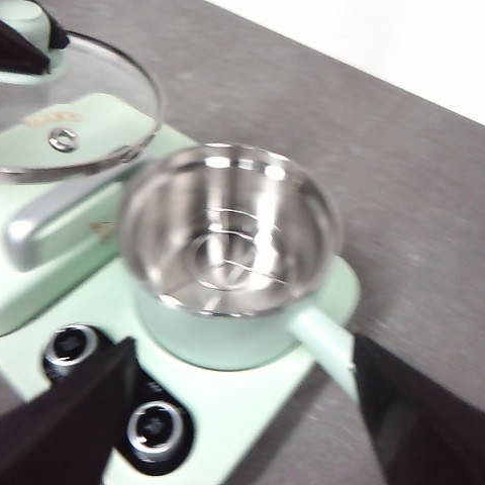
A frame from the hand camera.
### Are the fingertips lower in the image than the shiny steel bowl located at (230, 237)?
yes

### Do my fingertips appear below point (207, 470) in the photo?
no

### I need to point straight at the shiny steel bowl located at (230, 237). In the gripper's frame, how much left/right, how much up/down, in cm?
1.1 cm to the left; 6.3 cm down

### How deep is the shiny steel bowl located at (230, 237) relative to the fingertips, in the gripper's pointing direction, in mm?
251 mm

